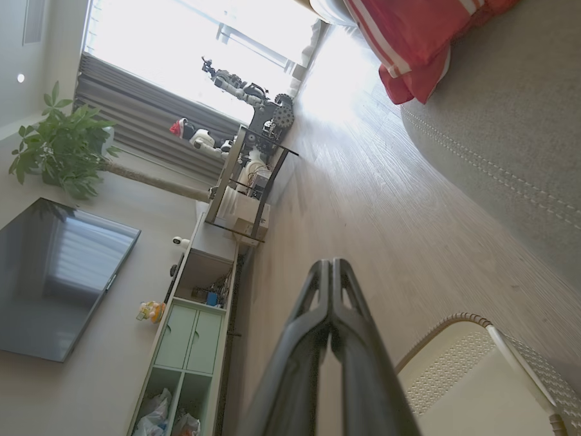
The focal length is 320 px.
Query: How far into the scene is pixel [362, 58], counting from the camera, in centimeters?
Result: That's 178.9 cm.
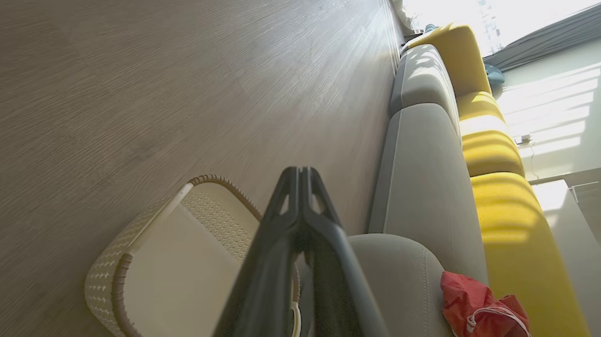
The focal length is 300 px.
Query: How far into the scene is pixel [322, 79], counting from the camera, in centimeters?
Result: That's 121.9 cm.
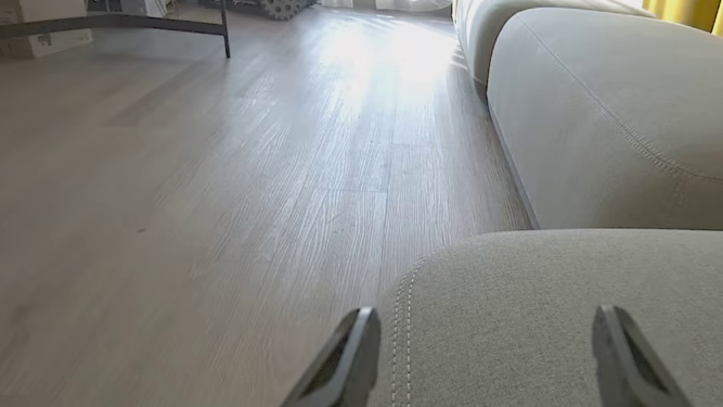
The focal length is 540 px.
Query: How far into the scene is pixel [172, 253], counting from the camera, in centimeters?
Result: That's 101.2 cm.
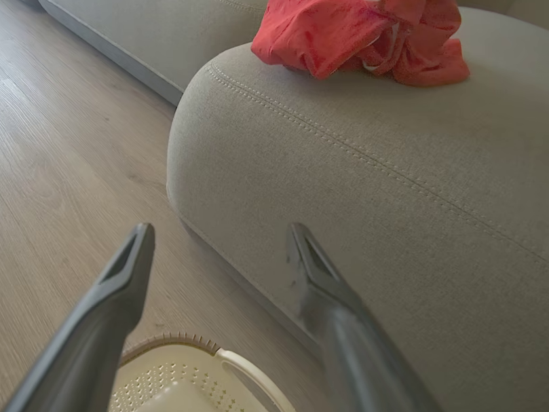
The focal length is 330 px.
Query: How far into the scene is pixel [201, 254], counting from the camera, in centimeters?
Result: That's 59.6 cm.
